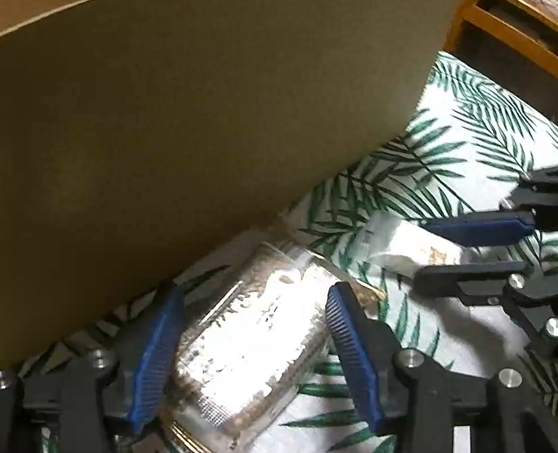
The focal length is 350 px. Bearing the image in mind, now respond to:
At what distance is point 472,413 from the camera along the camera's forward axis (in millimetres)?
67

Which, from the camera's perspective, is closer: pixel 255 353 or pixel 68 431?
pixel 68 431

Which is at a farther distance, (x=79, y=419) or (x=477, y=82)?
(x=477, y=82)

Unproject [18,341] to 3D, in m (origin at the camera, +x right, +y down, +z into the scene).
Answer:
(-0.099, 0.047, 0.103)

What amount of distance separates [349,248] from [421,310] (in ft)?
0.155

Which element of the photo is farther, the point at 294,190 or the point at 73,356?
the point at 294,190

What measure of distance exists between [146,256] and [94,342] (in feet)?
0.159

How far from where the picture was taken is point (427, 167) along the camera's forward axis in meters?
0.211

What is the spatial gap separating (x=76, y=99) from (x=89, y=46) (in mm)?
12

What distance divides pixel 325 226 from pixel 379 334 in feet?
0.298

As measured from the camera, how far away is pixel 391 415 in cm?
6.7

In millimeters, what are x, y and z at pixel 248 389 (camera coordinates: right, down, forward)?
(-10, 55, 109)

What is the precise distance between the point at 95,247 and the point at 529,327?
160 millimetres

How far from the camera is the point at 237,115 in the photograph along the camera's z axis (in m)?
0.100

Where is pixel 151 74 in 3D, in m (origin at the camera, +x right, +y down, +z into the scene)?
(-0.028, -0.033, 0.069)

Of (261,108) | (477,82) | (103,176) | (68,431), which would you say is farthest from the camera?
(477,82)

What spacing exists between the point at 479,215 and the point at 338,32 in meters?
0.114

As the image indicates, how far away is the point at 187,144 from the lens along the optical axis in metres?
0.095

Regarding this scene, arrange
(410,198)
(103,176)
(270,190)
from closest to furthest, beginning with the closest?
(103,176), (270,190), (410,198)

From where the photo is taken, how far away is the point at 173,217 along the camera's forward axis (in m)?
0.117

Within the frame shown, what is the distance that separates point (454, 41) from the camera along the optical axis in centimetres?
107.0

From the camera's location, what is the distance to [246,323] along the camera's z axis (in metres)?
0.122

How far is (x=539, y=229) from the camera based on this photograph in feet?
0.498
